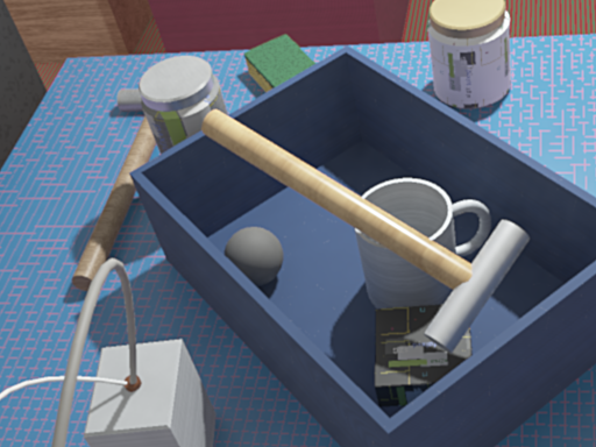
Operator: Between the box @ (411, 354) and the sponge @ (276, 62), which is further from where the shot was taken?
Robot: the sponge
Operator: What's farther from the viewpoint: pixel (517, 30) or the ball @ (255, 254)?
Robot: pixel (517, 30)
Operator: Report the depth value at the hammer @ (387, 229).
Robot: 0.739 meters
